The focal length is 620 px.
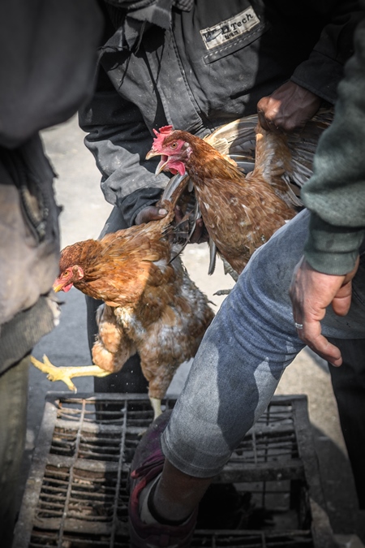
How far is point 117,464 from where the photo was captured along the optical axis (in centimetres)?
235

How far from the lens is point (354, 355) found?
87.7 inches

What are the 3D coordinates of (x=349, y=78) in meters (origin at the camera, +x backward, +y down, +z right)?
(-1.13, -0.36, 0.31)

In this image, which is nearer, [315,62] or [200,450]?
[200,450]

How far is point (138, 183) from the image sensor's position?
103 inches

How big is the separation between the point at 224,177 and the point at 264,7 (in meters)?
0.63

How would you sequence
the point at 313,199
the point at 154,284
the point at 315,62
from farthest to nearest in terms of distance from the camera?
1. the point at 154,284
2. the point at 315,62
3. the point at 313,199

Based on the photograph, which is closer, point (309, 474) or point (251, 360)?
point (251, 360)

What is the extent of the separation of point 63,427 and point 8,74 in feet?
5.72

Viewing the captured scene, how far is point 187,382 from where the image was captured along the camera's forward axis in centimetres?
173

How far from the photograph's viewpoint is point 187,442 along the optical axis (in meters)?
1.69

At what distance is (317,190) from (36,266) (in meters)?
0.61

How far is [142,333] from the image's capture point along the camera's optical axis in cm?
259

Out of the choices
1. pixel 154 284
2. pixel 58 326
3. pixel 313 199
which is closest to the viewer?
pixel 313 199

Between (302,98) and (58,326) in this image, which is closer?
(302,98)

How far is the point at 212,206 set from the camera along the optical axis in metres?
2.44

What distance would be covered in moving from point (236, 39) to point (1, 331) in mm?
1435

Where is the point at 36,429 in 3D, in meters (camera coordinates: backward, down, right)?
(-2.97, 0.75, -0.70)

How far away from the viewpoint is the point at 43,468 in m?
2.26

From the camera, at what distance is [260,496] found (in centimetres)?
266

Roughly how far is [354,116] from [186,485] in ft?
3.76

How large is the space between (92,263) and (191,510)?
1050mm

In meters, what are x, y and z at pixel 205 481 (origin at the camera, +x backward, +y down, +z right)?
(-1.78, 0.60, 0.07)
